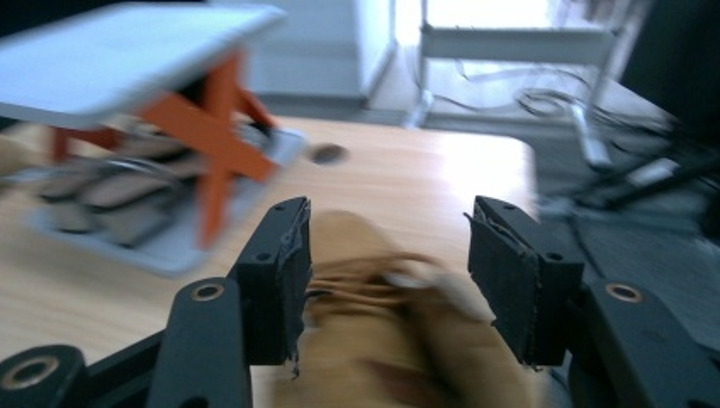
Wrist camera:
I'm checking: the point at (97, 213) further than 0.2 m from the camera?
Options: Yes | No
Yes
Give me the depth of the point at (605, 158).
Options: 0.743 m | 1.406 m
1.406 m
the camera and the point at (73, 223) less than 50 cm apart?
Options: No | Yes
Yes
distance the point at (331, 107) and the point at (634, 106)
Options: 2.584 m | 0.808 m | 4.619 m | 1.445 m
1.445 m
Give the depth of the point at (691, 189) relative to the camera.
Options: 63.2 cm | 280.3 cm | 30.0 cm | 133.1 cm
133.1 cm
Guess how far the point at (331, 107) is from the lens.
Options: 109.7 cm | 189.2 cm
189.2 cm
